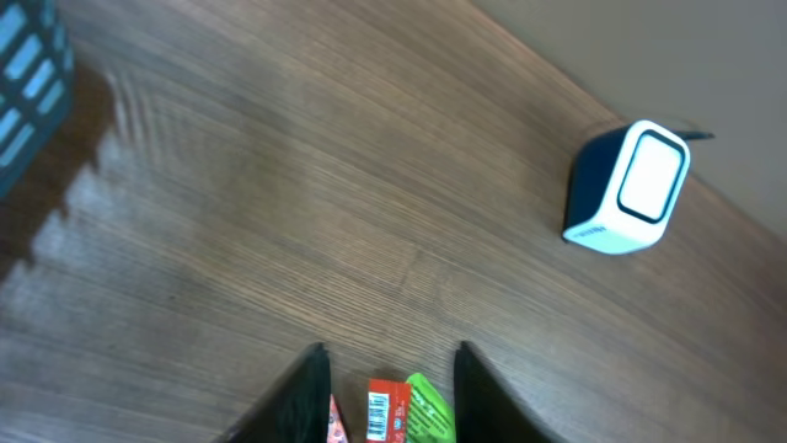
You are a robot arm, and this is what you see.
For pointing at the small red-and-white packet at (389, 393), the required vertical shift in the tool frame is down.
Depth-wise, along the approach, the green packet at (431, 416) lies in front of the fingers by 15.1 cm.
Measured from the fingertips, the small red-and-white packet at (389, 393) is 23.8 cm away.
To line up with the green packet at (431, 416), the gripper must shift right.
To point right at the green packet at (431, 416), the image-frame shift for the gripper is down.
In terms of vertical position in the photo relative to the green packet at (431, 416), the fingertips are further up.
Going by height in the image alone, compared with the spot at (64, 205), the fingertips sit lower.
